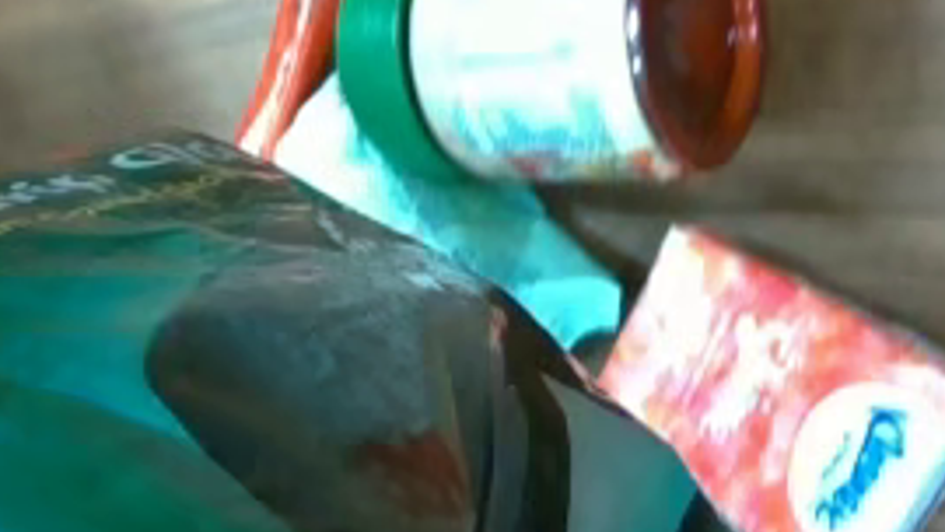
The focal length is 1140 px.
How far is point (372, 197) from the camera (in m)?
0.29
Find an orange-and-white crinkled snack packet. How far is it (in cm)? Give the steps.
Location: (817, 411)
Edges: (632, 319), (932, 506)
Apparent size = √((932 - 632)² + (506 - 319)²) = 354 px
True size ≈ 7.3 cm
Distance from the camera = focal length · true size / apparent size = 1140 · 7.3 / 354 = 23.5 cm
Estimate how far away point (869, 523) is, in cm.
22.8
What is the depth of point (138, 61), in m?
0.44
